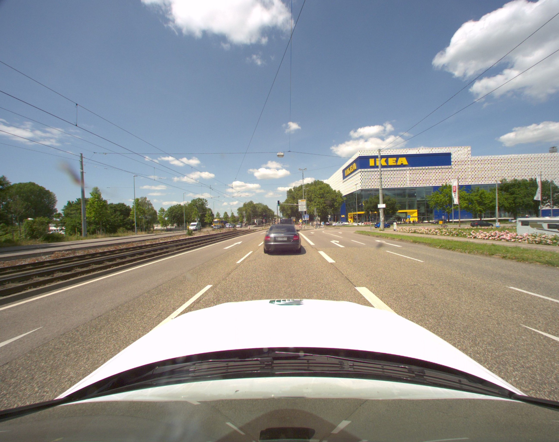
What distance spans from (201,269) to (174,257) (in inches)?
130

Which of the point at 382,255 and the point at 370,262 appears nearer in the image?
the point at 370,262

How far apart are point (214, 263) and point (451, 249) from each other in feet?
37.6

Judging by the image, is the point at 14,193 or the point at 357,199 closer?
the point at 14,193

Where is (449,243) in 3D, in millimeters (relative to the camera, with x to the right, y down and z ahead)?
(9138, 1310, 11493)

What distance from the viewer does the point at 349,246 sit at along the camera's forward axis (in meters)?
12.6

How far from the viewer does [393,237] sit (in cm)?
1716

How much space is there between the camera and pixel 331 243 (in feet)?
45.9

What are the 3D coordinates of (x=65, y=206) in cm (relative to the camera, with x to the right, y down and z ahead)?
(-8310, -511, 7957)

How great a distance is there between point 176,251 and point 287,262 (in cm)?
855

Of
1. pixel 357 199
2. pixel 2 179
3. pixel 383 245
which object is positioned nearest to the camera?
pixel 383 245

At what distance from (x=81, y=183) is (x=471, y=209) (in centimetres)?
10784

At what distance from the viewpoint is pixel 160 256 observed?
11.2 meters

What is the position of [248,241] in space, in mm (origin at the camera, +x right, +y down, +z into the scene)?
(-2848, 1739, 17034)

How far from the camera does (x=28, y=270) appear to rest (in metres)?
8.19

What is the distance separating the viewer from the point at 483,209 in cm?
7323

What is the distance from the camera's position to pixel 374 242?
564 inches

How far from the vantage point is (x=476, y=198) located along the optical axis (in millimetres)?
75001

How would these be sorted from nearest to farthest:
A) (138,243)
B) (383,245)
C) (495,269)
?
(495,269) → (383,245) → (138,243)

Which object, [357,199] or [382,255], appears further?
[357,199]

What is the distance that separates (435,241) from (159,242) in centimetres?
2242

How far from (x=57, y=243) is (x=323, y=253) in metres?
29.7

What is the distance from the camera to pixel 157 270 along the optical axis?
6.99 meters
